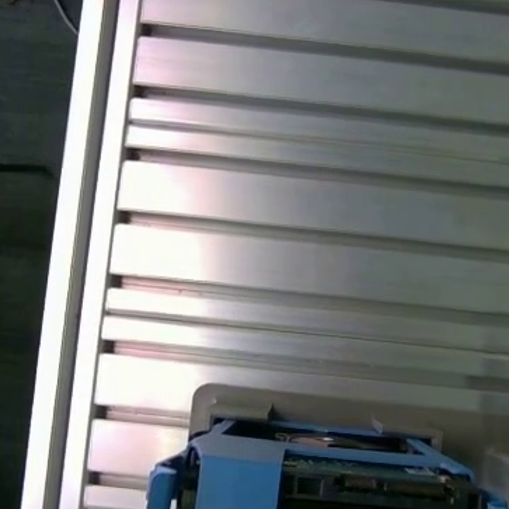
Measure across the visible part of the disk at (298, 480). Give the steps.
True size ≈ 11.5 cm
Endpoints: (152, 467), (502, 500)
Apparent size = √((502 - 152)² + (500 - 467)²) = 352 px
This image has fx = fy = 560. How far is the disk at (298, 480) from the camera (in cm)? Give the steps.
Depth = focal length · true size / apparent size = 560 · 11.5 / 352 = 18.3 cm
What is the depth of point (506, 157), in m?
0.34
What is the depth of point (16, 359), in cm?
114.6
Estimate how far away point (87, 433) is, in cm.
33.1
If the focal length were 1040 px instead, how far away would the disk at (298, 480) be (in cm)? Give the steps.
Depth = focal length · true size / apparent size = 1040 · 11.5 / 352 = 34.0 cm
